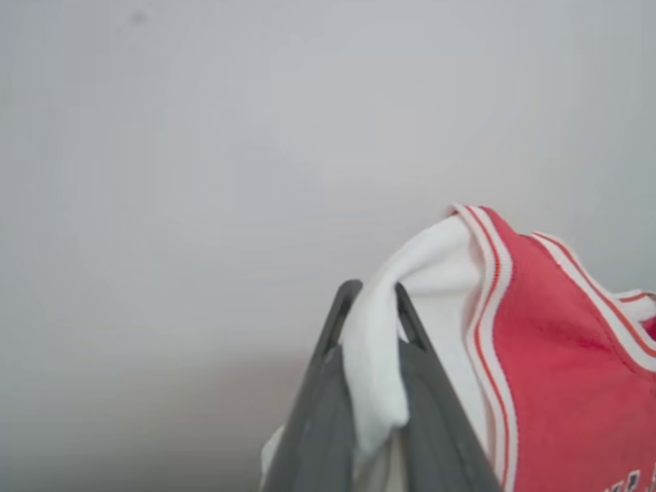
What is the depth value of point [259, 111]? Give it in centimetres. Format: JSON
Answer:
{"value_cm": 25.5}
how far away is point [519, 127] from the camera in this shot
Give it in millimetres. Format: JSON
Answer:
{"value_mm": 291}
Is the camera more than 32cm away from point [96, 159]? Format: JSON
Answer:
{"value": false}
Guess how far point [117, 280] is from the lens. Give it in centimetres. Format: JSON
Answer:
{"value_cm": 28.6}
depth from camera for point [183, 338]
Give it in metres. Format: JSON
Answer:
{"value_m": 0.315}
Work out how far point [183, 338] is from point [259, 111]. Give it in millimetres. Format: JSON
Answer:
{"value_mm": 177}
